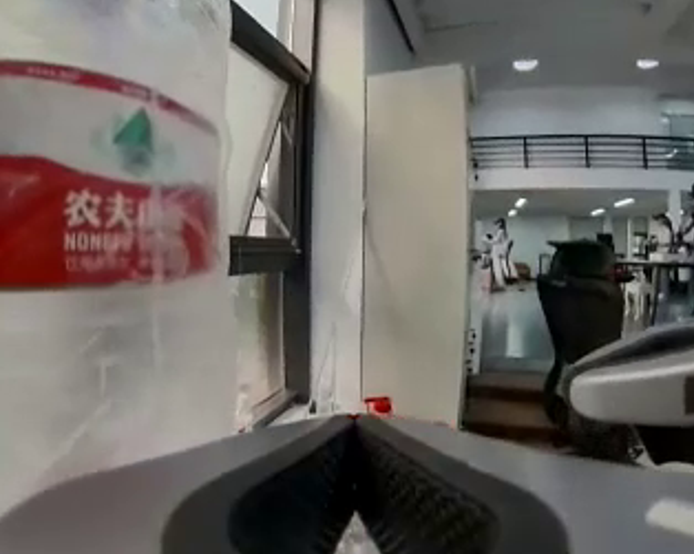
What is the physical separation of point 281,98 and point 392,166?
0.589 meters

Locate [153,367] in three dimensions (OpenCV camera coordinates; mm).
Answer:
(-102, 49, 162)

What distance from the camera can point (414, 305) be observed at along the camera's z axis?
1.271 metres

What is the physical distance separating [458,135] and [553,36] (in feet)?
6.567

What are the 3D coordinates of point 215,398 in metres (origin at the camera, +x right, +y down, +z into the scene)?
(-0.090, 0.084, 0.215)

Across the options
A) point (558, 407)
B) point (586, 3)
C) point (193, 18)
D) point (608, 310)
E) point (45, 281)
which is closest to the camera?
point (45, 281)

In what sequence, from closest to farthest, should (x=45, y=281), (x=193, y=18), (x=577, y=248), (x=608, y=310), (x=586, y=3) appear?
(x=45, y=281), (x=193, y=18), (x=608, y=310), (x=577, y=248), (x=586, y=3)

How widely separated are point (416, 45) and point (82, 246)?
2.844 metres

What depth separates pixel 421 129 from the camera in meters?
1.203

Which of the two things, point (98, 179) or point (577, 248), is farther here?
point (577, 248)

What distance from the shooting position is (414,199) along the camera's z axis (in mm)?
1240

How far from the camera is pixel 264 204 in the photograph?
143.0 centimetres

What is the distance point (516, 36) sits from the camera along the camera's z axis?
6.857 feet

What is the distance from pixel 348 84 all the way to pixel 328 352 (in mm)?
1159

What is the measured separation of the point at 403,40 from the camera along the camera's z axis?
6.702 ft

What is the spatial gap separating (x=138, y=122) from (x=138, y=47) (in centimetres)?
4.0

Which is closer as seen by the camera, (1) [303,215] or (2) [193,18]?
(2) [193,18]

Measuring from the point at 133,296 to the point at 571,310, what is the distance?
1.420m

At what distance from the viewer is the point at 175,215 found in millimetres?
167

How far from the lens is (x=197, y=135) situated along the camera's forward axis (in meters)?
0.179

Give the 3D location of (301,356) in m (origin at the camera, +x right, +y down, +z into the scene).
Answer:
(-0.203, 0.356, 1.469)

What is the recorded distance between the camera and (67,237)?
0.389ft

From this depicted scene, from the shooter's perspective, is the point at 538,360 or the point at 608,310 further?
the point at 538,360
